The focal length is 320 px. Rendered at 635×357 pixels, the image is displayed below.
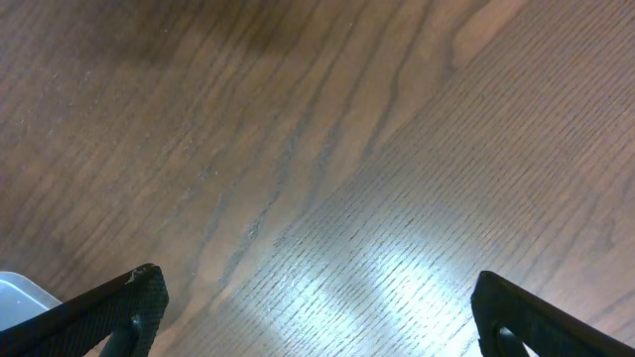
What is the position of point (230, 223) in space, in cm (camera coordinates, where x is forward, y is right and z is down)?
(20.5, -5.3, 3.0)

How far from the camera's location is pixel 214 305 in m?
0.216

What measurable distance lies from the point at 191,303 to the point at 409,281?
0.489 feet

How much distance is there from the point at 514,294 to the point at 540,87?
18.1 cm

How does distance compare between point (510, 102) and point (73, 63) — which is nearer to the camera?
point (73, 63)

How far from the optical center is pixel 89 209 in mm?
195

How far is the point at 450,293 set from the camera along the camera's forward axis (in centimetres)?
22.9

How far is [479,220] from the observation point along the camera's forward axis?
0.218 metres

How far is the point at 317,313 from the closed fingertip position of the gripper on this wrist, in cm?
14.2

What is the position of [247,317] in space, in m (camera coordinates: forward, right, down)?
(0.220, -0.046, 0.096)

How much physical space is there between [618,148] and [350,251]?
19.4 cm

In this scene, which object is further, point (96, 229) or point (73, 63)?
point (96, 229)

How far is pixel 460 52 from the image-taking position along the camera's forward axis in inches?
7.62

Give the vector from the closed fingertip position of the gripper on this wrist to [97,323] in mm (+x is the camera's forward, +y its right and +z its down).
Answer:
(-25, -48, -3)

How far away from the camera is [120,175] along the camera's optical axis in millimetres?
193

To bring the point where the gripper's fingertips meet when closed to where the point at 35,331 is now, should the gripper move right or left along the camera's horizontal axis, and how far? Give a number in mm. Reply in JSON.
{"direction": "left", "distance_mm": 54}

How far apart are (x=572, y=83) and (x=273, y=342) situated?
0.263 m

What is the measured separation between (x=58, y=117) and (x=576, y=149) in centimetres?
32.5

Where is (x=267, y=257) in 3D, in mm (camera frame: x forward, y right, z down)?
(212, -31, 53)

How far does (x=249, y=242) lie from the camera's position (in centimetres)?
20.8

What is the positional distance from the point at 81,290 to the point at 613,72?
36.9 centimetres

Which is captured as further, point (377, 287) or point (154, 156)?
point (377, 287)

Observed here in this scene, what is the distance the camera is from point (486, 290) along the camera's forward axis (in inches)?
3.36

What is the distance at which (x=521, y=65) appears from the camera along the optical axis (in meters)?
0.198

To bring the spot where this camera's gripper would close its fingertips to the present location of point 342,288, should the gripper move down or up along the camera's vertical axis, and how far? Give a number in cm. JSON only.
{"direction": "down", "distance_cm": 4.1}
